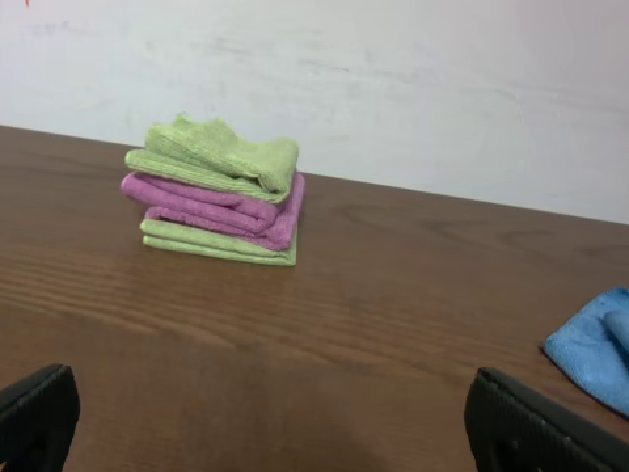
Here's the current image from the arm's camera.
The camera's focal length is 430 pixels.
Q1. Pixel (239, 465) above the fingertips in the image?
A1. no

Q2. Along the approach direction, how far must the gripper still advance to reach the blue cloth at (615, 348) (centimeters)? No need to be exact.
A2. 22

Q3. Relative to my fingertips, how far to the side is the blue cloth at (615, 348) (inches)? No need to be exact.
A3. right by 12

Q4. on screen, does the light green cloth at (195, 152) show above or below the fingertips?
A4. above

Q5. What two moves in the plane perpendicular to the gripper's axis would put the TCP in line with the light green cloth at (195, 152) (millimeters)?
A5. left by 66, down by 30

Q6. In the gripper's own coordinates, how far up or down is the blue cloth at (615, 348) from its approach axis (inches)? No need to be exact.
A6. down by 7

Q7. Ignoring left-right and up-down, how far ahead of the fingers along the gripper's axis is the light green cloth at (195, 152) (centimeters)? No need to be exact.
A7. 31

